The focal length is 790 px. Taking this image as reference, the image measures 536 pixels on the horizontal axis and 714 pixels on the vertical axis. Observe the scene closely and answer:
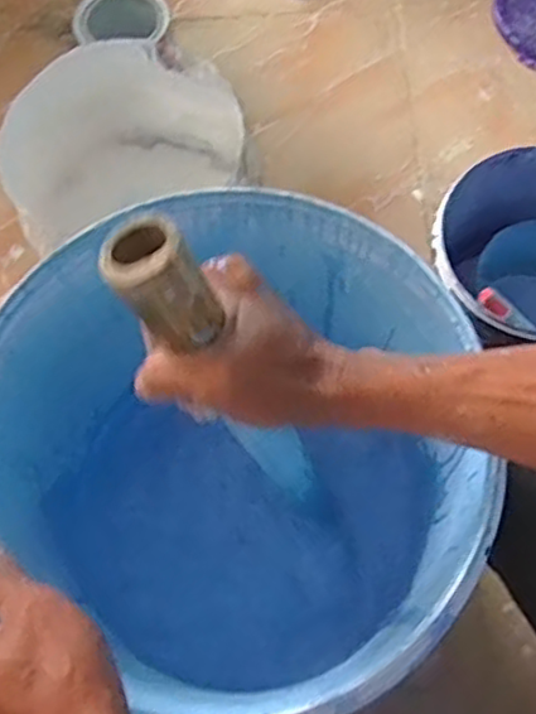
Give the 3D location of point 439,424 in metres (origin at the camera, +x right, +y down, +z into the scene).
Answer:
(0.084, 0.033, 0.381)

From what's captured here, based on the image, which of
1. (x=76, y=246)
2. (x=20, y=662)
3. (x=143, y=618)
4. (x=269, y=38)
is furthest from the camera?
(x=269, y=38)

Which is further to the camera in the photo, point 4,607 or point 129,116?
point 129,116

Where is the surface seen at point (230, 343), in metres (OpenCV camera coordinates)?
(-0.018, -0.006, 0.376)

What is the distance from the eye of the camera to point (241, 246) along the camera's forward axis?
0.540m

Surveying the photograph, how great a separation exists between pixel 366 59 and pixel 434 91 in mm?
98

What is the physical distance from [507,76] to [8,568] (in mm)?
820

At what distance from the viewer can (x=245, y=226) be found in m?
0.522

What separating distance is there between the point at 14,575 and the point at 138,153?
60.7 cm

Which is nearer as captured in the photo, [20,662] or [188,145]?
[20,662]

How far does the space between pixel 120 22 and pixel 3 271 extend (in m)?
0.310

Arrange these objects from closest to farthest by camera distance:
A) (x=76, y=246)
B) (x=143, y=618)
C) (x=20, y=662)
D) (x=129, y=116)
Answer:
(x=20, y=662) → (x=76, y=246) → (x=143, y=618) → (x=129, y=116)

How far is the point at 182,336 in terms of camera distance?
1.184 ft

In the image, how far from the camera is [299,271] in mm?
552

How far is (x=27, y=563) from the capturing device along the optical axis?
1.707 feet

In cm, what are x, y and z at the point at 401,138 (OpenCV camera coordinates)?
(16.0, -26.2, 92.5)

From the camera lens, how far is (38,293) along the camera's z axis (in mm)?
485

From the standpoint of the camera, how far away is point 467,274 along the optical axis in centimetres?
70.2

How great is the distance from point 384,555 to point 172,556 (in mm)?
180

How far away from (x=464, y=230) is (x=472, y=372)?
0.357m

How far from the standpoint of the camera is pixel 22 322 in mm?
483

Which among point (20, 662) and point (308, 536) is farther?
point (308, 536)

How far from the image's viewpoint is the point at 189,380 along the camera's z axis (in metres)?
0.370
